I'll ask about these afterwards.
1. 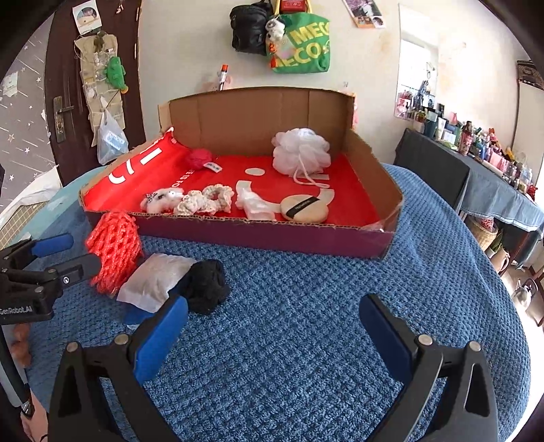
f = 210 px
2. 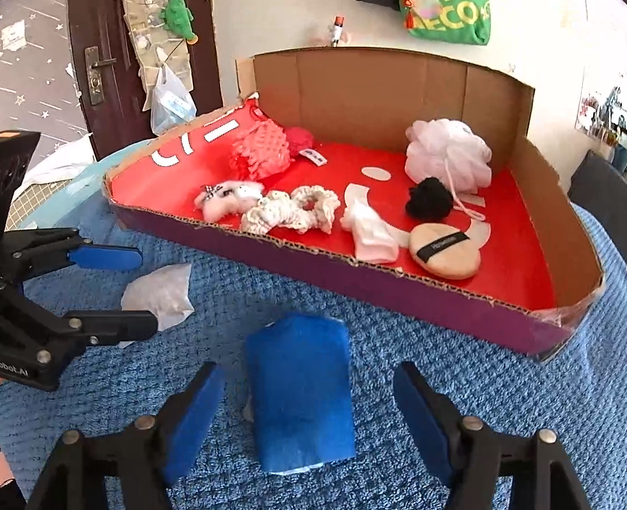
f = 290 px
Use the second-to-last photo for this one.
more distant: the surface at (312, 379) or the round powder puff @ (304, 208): The round powder puff @ (304, 208).
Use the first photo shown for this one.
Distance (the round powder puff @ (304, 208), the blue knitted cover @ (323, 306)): 110mm.
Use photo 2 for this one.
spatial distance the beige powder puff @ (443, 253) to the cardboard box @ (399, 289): 64mm.
